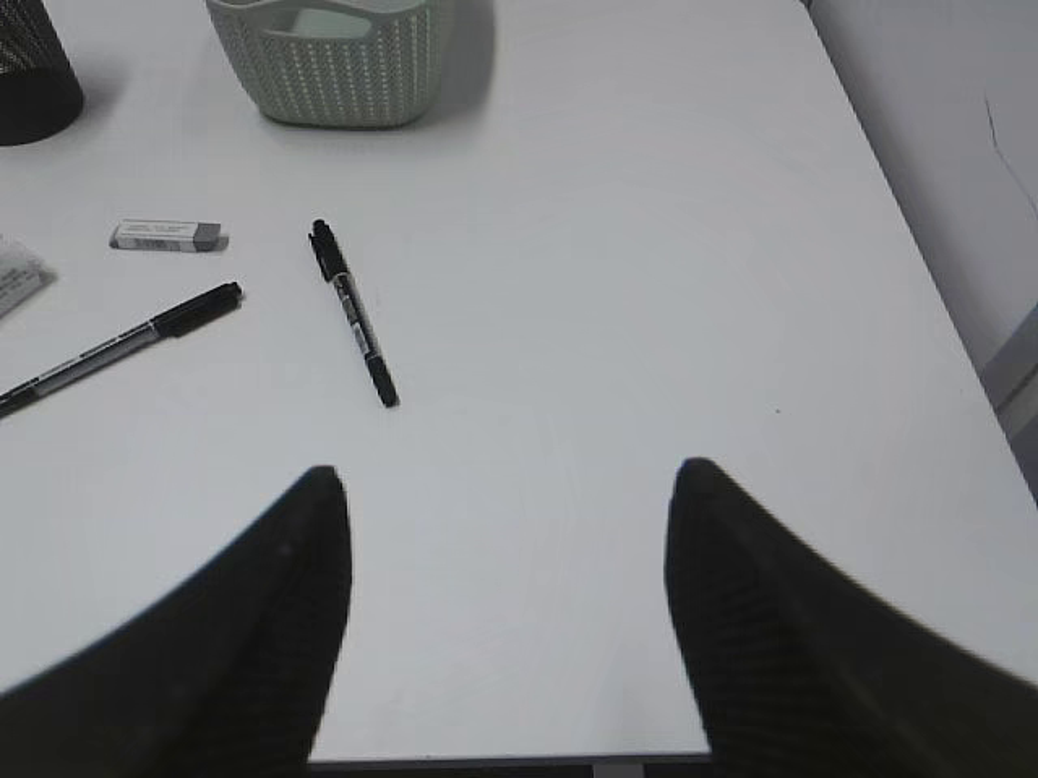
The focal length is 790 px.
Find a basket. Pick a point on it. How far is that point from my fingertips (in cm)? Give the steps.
Where the fingertips would meet: at (514, 526), depth ≈ 12.1 cm
Basket: at (341, 60), depth ≈ 48.1 cm
Forward = object depth - fingertip depth = 48.1 - 12.1 = 36.0 cm
Right of the fingertips ≈ -10.7 cm
Down from the fingertips ≈ -20.5 cm
Straight-line distance = √(forward² + right² + down²) = √(36.0² + (-10.7)² + (-20.5)²) = 42.8 cm
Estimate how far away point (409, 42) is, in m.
0.48
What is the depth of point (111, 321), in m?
0.43
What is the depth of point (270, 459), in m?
0.38
